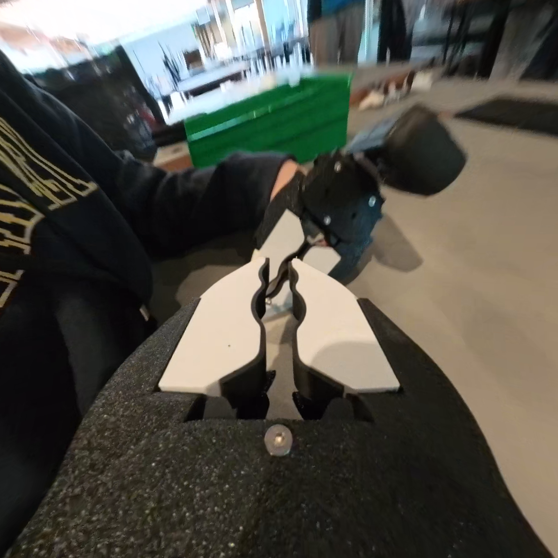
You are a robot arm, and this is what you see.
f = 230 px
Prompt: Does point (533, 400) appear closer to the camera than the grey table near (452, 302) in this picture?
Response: Yes.

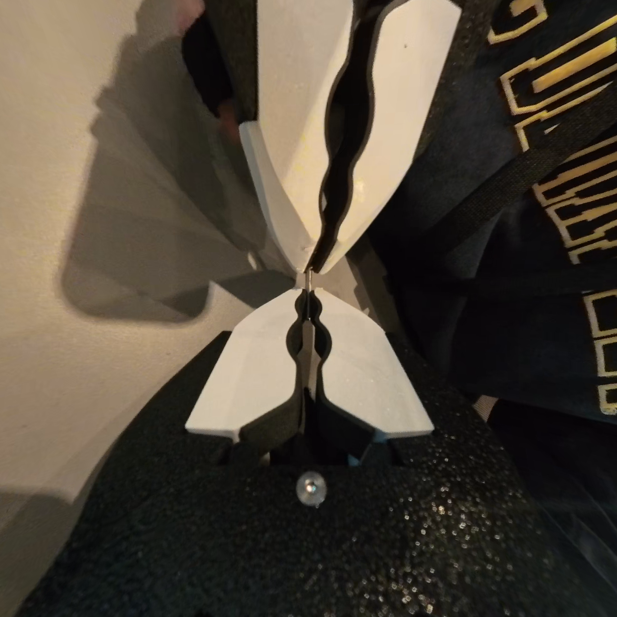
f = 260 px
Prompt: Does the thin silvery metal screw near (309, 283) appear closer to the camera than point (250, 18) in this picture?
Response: No.

